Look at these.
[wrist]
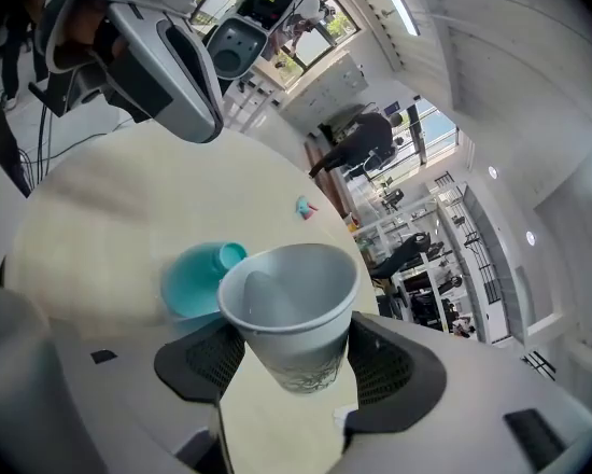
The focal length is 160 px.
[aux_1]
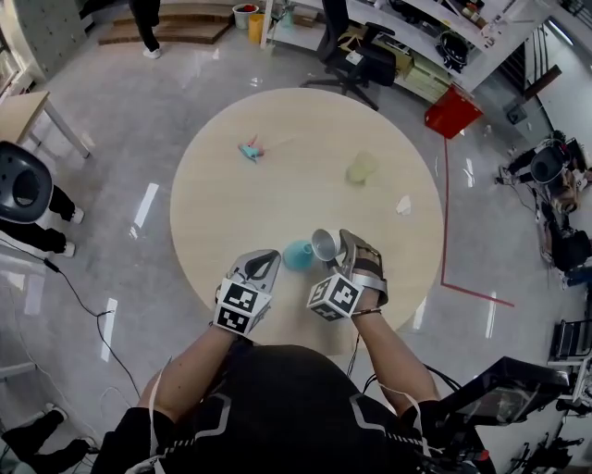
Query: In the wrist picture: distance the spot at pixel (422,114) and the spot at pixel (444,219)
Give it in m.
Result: 4.61m
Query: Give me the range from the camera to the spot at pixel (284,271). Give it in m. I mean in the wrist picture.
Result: 0.10m
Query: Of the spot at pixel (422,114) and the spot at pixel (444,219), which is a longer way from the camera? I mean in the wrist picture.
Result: the spot at pixel (422,114)
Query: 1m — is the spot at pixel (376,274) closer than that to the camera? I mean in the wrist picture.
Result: no
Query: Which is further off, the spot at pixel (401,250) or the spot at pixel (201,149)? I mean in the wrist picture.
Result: the spot at pixel (401,250)
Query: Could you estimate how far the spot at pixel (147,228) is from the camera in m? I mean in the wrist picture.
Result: 0.18m
